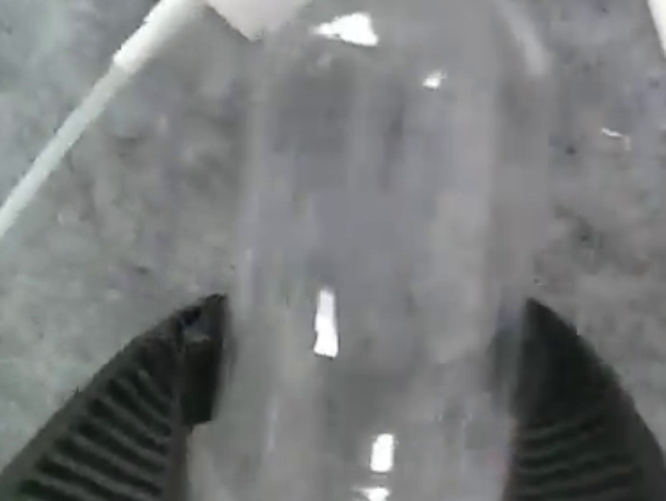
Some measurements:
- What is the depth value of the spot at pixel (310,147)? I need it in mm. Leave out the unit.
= 124
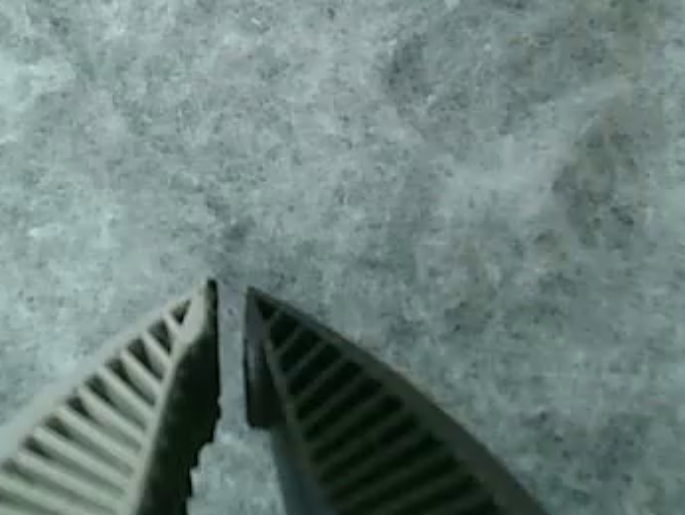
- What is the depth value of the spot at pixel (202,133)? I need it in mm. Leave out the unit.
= 146
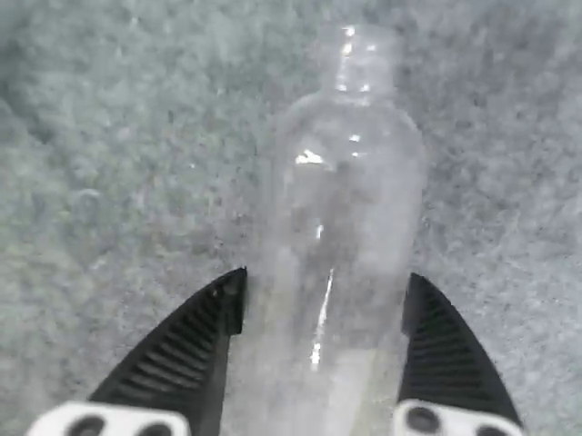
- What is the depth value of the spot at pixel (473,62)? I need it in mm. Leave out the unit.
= 125
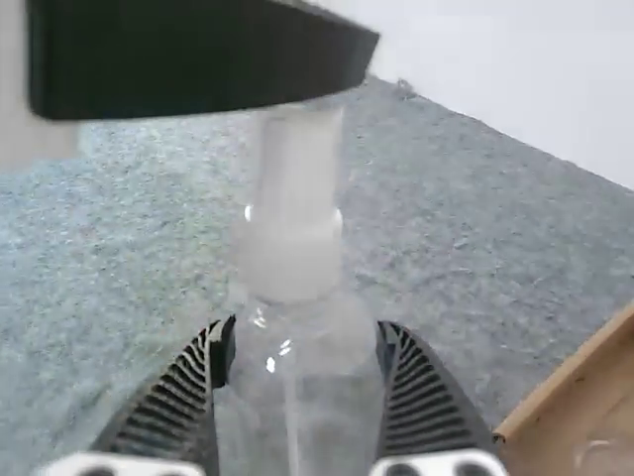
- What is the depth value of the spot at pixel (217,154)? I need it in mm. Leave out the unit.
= 387
